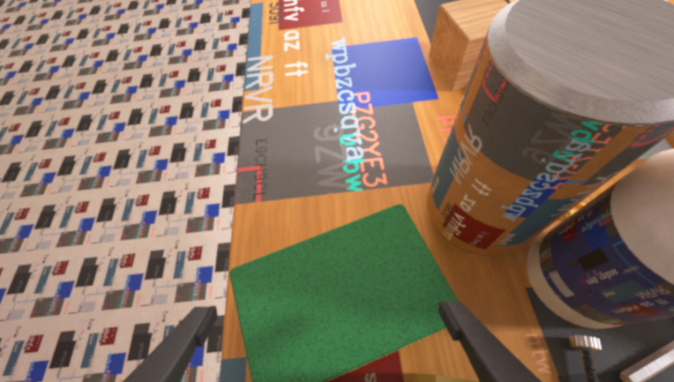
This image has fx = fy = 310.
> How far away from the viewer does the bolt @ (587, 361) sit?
about 15.3 centimeters
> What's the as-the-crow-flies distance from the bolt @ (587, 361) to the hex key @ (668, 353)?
about 3.9 centimeters
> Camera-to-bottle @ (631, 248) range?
about 11.4 centimeters
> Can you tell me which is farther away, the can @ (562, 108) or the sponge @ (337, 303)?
the sponge
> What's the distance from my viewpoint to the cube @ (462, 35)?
about 22.3 centimeters
